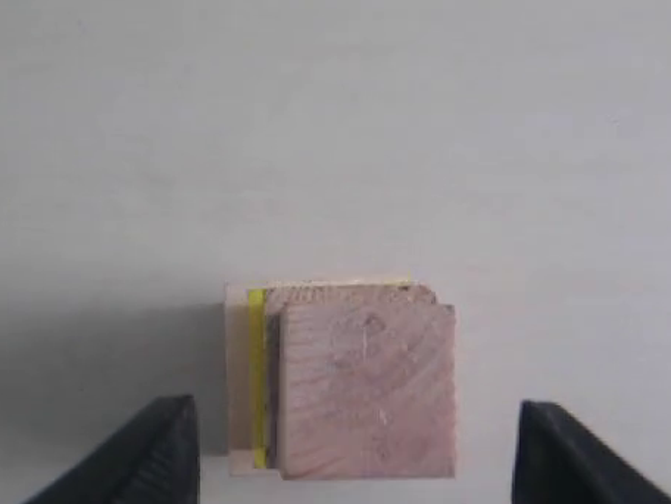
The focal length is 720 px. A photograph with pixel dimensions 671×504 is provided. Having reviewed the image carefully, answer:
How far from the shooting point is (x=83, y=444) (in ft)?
1.198

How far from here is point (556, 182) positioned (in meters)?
0.405

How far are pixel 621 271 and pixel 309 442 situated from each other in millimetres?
295

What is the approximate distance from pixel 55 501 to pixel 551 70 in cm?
38.9

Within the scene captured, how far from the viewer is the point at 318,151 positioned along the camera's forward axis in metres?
0.398

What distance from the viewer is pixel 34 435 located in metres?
0.364

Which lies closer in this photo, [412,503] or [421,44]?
[412,503]

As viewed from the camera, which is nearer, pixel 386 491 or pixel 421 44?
pixel 386 491

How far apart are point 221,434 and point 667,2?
353 mm

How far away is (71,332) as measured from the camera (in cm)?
37.3

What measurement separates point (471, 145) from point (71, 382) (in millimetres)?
246

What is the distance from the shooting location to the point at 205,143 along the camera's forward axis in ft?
1.291

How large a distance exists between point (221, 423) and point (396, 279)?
0.388 feet

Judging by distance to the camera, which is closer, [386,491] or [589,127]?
[386,491]

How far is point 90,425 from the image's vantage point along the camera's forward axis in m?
0.367

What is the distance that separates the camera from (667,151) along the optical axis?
1.354ft

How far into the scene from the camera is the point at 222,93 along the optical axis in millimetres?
398

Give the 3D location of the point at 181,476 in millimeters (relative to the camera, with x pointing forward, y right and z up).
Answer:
(109, -23, -33)

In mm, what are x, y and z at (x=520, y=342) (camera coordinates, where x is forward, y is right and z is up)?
(390, 100, -49)

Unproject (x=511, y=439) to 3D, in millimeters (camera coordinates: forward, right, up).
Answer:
(382, 93, -100)

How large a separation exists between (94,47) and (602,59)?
11.19 inches
